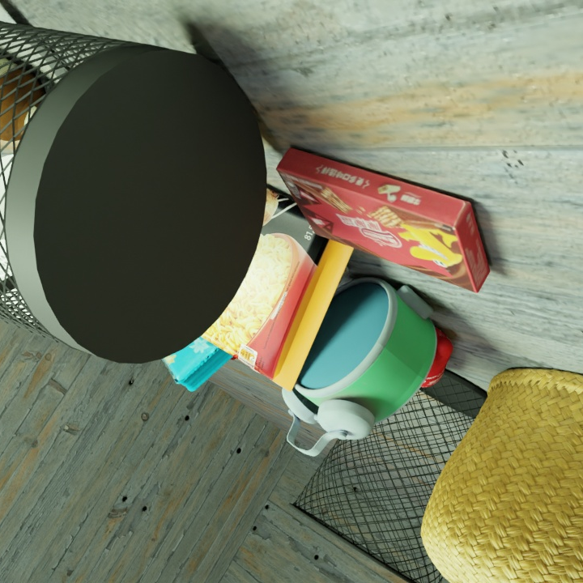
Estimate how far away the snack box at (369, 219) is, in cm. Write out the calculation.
Endpoints: (279, 174), (485, 250)
Actual span ≈ 14.6 cm
Span in pixels = √((485 - 279)² + (250 - 174)²) = 220 px
Focal length ≈ 740 px
Distance = focal length × actual span / span in pixels = 740 × 14.6 / 220 = 49.1 cm
